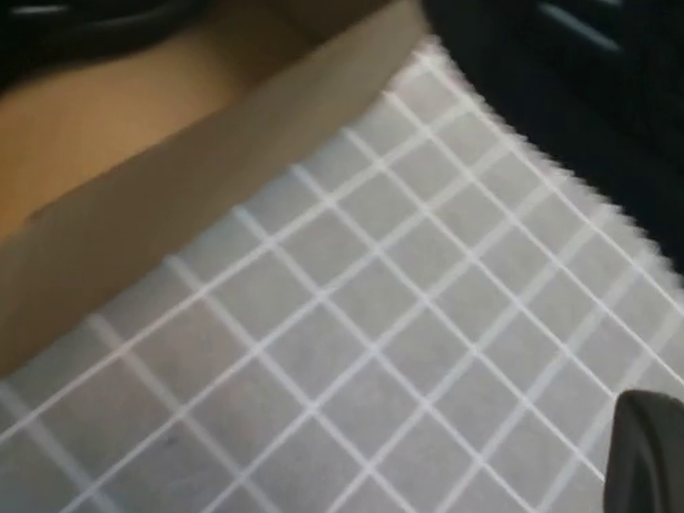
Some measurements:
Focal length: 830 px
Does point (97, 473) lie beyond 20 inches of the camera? no
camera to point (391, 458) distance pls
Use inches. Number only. 15.6
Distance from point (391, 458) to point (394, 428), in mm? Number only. 16
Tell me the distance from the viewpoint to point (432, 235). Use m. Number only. 0.479
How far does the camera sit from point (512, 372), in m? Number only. 0.449
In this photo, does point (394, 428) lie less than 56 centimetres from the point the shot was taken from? yes
